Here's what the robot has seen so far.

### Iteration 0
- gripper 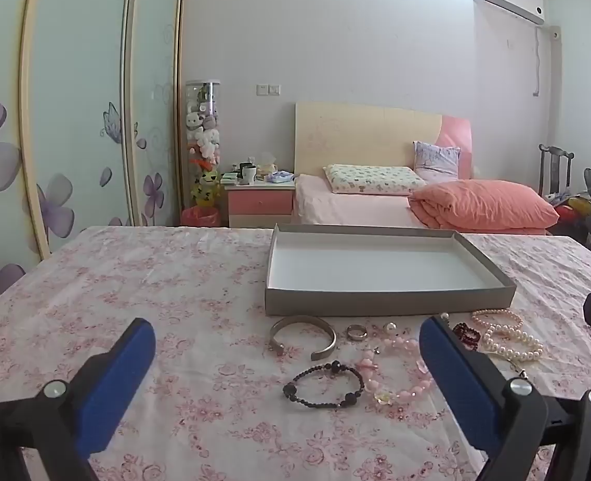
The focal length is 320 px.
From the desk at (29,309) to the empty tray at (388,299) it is 45.4cm.
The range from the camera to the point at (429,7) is 195.1cm.
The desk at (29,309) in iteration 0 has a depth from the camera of 30.4cm.

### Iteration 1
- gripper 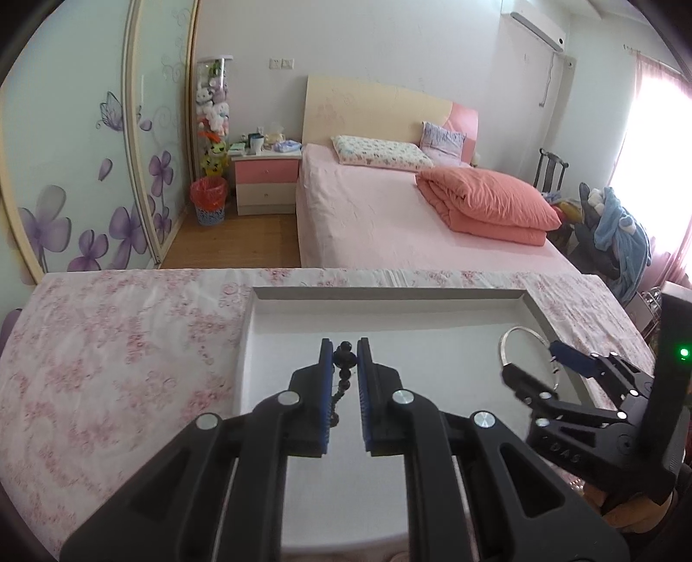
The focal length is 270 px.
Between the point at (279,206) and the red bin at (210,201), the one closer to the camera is the red bin at (210,201).
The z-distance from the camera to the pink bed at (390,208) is 117.7cm.

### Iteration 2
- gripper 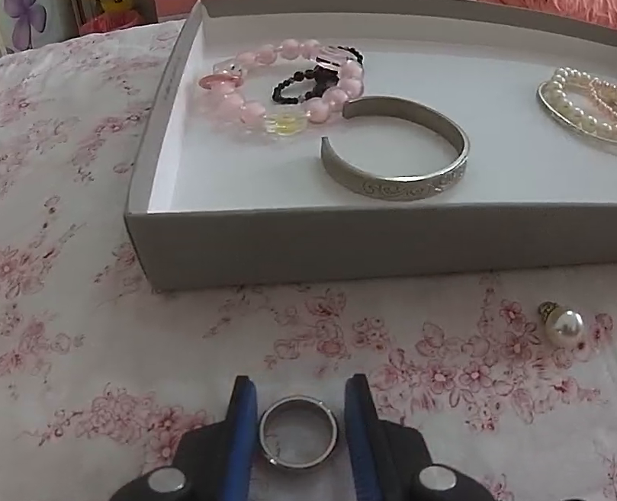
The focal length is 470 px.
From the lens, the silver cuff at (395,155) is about 20.1cm away.
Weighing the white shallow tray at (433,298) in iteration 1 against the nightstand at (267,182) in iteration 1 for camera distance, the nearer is the white shallow tray.
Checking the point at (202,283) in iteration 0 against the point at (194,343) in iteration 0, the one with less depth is the point at (194,343) in iteration 0.
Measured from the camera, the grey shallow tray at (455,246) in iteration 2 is 14.4cm away.
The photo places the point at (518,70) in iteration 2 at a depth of 27.1cm.
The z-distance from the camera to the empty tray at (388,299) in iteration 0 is 34.3cm.
